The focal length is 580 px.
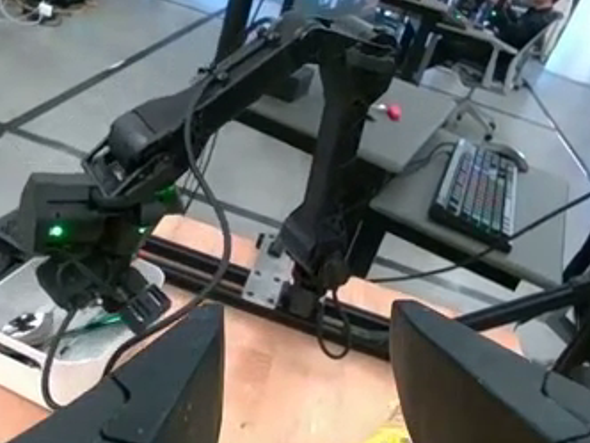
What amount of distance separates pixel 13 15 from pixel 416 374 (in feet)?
16.280

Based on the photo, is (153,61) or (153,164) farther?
(153,61)

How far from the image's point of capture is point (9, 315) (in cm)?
60.9

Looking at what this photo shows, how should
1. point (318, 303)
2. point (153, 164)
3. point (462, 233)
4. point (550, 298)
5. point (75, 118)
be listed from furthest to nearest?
point (75, 118)
point (462, 233)
point (318, 303)
point (550, 298)
point (153, 164)

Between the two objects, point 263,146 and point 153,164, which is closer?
point 153,164

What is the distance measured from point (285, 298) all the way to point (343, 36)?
15.32 inches

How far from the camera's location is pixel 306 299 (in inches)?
31.80

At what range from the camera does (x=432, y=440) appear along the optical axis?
0.293 feet

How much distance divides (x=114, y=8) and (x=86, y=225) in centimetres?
513.2

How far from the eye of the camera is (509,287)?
3.409ft

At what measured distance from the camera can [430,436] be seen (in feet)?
0.296

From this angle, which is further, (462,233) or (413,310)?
(462,233)

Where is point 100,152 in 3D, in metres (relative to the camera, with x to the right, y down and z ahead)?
(-0.184, -0.065, 0.530)

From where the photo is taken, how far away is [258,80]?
1.765ft

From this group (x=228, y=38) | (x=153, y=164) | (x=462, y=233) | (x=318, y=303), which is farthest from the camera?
(x=228, y=38)

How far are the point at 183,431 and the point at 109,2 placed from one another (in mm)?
5644

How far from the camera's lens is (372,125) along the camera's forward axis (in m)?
1.214

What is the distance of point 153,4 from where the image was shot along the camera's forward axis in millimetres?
5258

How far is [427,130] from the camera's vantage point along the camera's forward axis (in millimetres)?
1280

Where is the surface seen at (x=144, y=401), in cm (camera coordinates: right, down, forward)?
(-1.8, 2.1, 6.7)

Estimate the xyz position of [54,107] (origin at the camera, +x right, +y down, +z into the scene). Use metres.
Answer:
(-1.356, -0.639, 3.130)

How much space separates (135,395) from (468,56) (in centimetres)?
474.1

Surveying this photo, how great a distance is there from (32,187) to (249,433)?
13.75 inches
